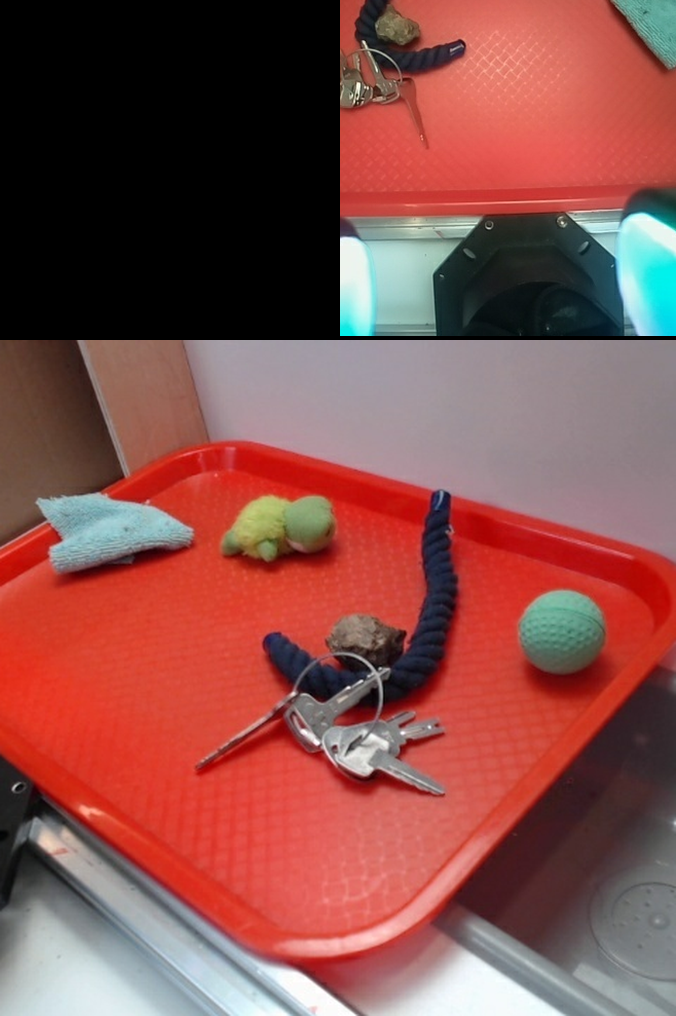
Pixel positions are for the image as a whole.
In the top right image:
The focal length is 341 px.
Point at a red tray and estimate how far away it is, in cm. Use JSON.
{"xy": [526, 155], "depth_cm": 29.9}
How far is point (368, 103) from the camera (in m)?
0.297
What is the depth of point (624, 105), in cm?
30.5
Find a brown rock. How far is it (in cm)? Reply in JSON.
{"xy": [396, 26], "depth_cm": 27.6}
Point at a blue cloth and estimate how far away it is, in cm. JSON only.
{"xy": [674, 17], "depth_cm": 29.3}
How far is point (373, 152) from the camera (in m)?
0.295
